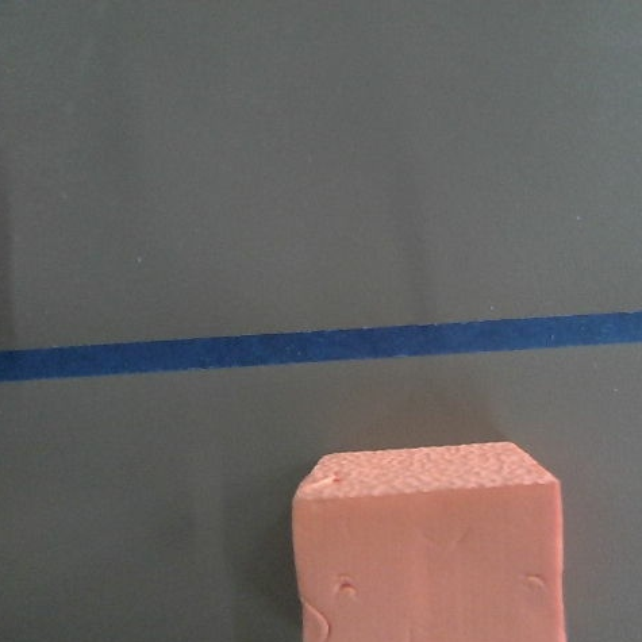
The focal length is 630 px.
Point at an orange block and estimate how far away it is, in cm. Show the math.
Pixel: (430, 548)
Edge pixels: (294, 552), (563, 544)
Span in the image = √((563 − 294)² + (552 − 544)²) = 269 px
True span ≈ 5.8 cm
Distance = focal length × true span / span in the image = 630 × 5.8 / 269 = 13.6 cm
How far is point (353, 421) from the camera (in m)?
0.20
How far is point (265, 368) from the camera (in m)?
0.20
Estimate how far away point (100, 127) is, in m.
0.20
